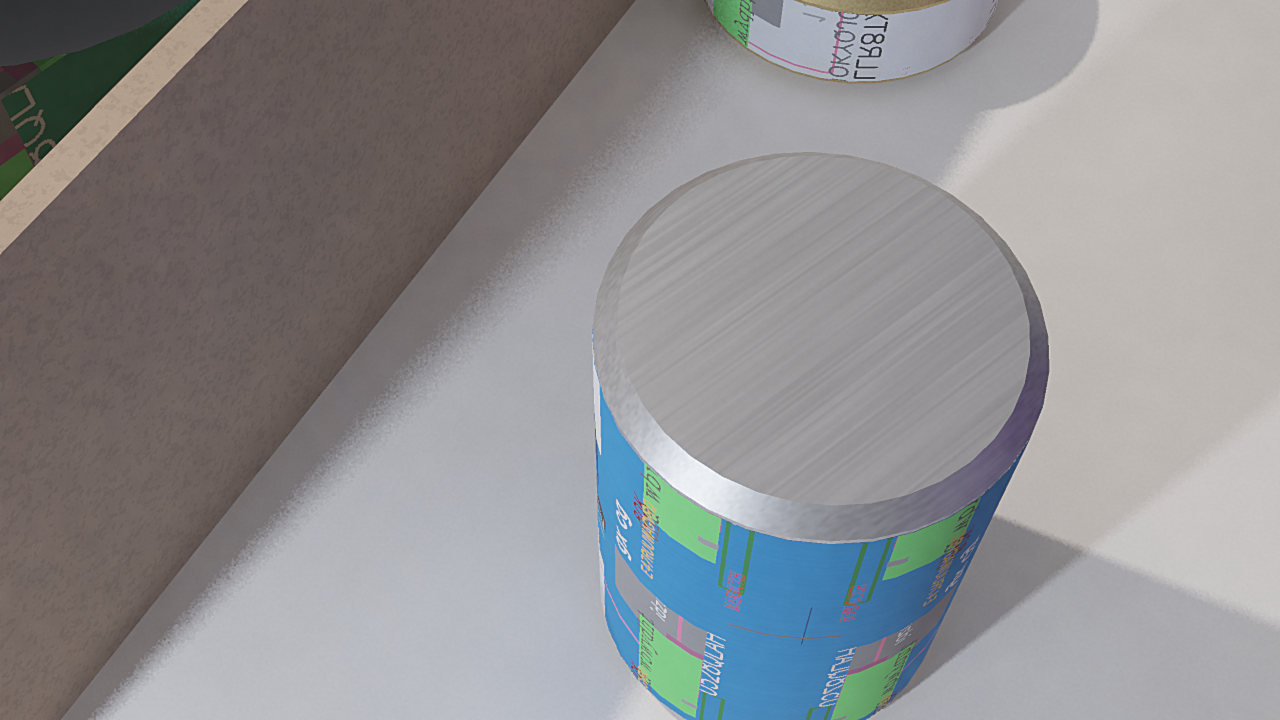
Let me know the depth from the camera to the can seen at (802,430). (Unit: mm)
238 millimetres
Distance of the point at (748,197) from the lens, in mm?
261 millimetres
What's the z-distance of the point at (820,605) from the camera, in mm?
255 millimetres
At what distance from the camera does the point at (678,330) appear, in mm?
247 millimetres
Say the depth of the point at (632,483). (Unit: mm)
252 millimetres
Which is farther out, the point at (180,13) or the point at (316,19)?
The point at (180,13)
